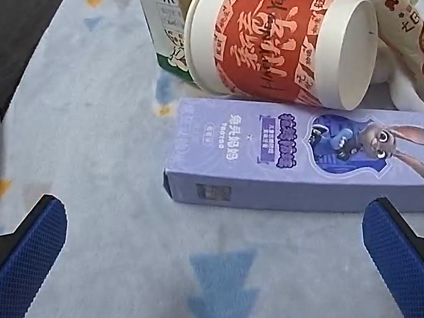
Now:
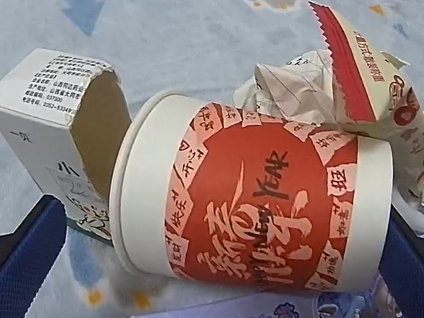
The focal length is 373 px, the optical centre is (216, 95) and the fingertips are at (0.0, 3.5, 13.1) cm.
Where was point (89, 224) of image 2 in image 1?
[175, 57]
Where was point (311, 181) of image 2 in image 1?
[302, 2]
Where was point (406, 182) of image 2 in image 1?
[410, 66]
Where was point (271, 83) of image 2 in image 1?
out of view
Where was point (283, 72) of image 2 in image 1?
out of view
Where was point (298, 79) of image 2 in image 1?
out of view
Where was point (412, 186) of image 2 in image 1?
[418, 74]
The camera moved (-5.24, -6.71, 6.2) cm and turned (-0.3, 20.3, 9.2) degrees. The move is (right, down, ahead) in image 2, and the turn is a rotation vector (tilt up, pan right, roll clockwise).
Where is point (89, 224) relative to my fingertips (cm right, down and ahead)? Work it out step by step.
Match in image 1: (175, 57)
Lens distortion: too large to triangulate
Depth ~ 14.1 cm
Right of the camera ~ -5.2 cm
Down from the camera ~ 5.3 cm
From the fingertips = (right, down, depth) - fingertips = (-5.2, 5.3, 14.1) - (0.0, 3.5, 13.1) = (-5.2, 1.8, 1.0) cm
Is that point where the fingertips would close? no
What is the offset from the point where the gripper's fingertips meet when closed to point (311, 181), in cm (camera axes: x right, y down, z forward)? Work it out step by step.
Match in image 1: (302, 2)
Lens distortion: small
Without the rotation = (302, 2) rotated by (0.3, -20.3, -9.2) degrees = (153, -1)
Disparity in y = -1 - 181 = -182 px
Pixels from centre = -1 - 95 = -96 px
Depth = (focal length * move down - pixels from centre * move ahead) / disparity = (373 * (-6.71) - (-96) * 6.2) / (-182) = (-2502.83 - (-595.2)) / (-182) = -1907.63 / (-182) = 10.5 cm
Right of the camera ~ 2.8 cm
Down from the camera ~ 2.5 cm
From the fingertips = (right, down, depth) - fingertips = (2.8, 2.5, 10.5) - (0.0, 3.5, 13.1) = (2.8, -1.0, -2.6) cm
Is that point where the fingertips would close? maybe
